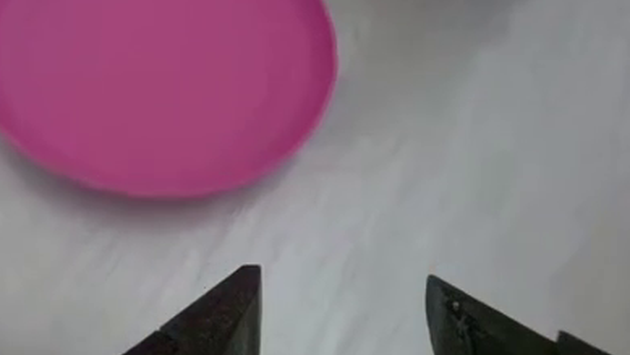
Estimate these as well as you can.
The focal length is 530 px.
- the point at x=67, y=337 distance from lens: 22.2 cm
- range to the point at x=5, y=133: 23.4 cm
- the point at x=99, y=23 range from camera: 28.3 cm
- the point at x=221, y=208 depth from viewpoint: 26.7 cm
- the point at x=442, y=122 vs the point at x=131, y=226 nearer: the point at x=131, y=226
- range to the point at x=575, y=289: 30.6 cm
